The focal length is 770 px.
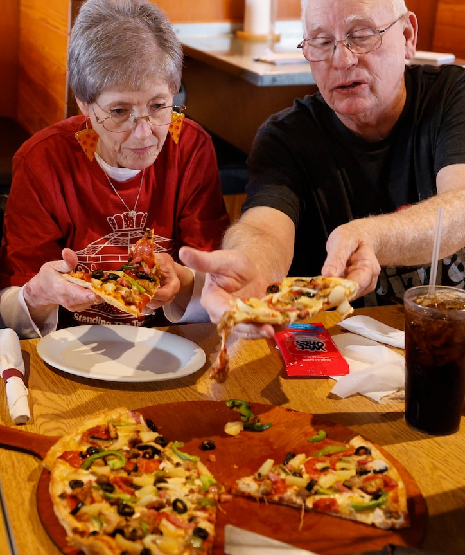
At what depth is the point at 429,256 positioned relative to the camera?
1848mm

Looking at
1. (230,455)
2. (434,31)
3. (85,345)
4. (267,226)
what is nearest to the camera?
(230,455)

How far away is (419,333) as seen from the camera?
4.14 feet

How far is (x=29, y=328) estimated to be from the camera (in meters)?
1.86

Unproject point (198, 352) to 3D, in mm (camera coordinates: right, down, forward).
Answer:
(-69, 154, 1589)

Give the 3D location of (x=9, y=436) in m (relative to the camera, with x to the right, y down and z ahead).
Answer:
(-0.36, 0.26, 1.26)

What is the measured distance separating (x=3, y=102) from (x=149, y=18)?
2.68 meters

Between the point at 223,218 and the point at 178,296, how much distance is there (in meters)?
0.29

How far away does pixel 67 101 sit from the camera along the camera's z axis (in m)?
3.14

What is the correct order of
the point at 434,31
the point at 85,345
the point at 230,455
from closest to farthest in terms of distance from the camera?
the point at 230,455 < the point at 85,345 < the point at 434,31

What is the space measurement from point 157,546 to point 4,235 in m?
1.17

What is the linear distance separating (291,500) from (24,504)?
39 centimetres

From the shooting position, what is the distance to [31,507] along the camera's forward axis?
1.12 meters

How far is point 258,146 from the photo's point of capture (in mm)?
2200

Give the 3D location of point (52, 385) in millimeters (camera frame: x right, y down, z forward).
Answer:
(-341, 204, 1472)

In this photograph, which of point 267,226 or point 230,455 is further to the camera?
point 267,226

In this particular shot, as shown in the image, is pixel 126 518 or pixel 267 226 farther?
pixel 267 226

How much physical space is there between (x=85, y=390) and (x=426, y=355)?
63 cm

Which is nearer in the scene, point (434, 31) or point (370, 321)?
point (370, 321)

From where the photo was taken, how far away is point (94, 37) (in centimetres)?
185

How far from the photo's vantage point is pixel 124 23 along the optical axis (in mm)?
1852

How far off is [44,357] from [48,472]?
0.37m

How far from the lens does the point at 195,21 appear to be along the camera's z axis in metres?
4.55
